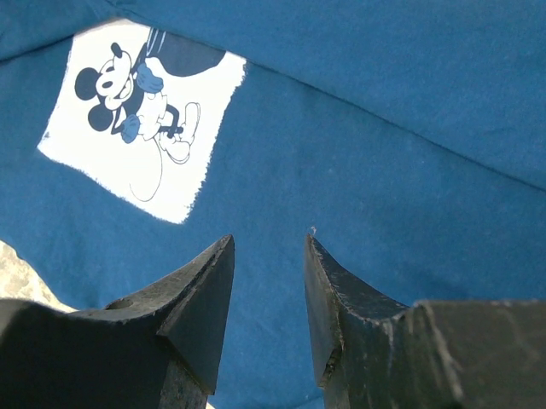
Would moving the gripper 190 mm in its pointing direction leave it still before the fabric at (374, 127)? No
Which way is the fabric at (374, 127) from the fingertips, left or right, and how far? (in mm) right by 62
